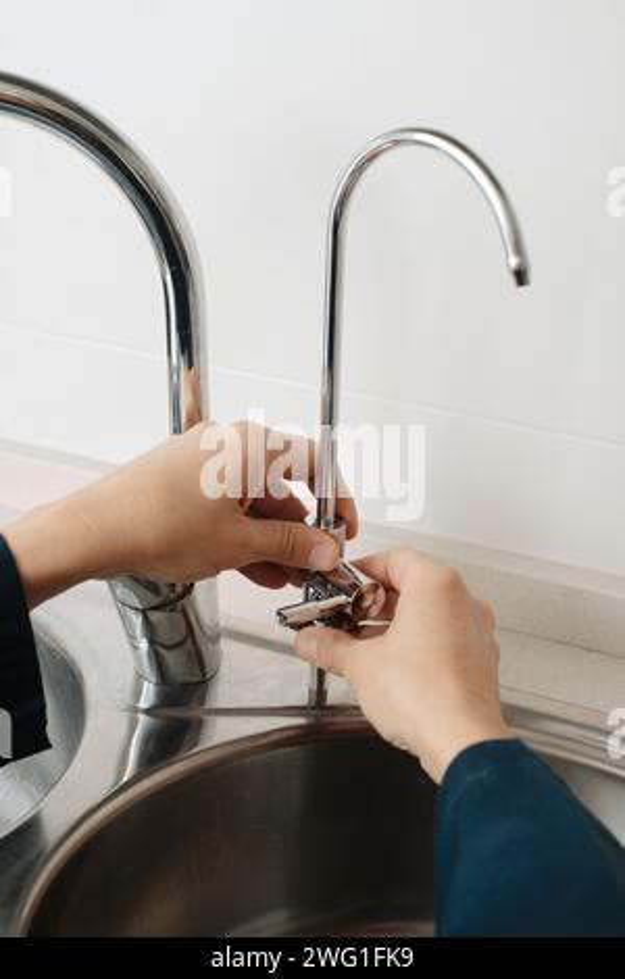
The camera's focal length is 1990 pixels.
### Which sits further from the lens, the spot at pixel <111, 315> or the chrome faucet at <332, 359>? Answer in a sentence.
The spot at pixel <111, 315> is deeper.

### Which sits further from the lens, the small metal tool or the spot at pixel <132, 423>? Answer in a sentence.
The spot at pixel <132, 423> is deeper.

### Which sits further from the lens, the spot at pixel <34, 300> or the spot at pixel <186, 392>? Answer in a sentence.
The spot at pixel <34, 300> is deeper.

